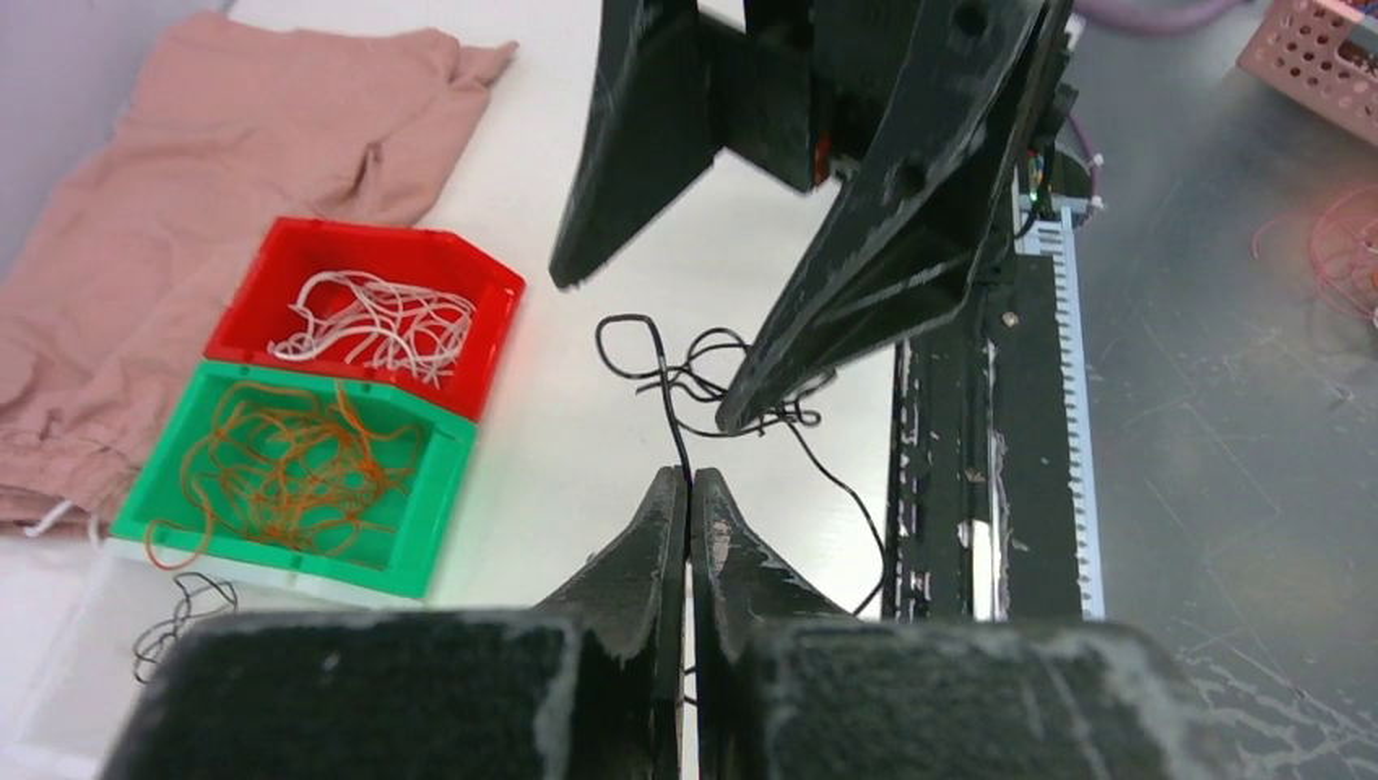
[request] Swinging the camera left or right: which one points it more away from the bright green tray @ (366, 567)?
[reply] Right
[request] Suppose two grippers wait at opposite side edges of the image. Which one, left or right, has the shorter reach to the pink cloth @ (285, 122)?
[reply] Left
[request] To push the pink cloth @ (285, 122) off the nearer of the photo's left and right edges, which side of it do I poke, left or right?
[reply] Right
